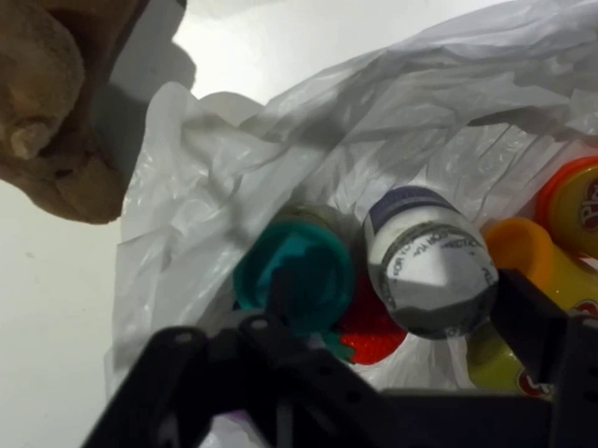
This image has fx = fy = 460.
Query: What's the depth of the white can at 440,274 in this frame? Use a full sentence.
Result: The white can at 440,274 appears at a camera distance of 14.8 centimetres.
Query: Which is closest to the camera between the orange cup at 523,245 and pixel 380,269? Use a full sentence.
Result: Of the orange cup at 523,245 and pixel 380,269, the lower depth value goes to pixel 380,269.
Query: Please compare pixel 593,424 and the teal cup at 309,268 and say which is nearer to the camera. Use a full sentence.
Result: When pixel 593,424 and the teal cup at 309,268 are compared by distance to the camera, the closer is pixel 593,424.
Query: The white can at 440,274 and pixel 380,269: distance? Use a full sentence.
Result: The distance from the white can at 440,274 to pixel 380,269 is 2.0 centimetres.
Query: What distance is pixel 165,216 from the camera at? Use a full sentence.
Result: Along the camera's viewing axis, pixel 165,216 is 19.7 centimetres out.
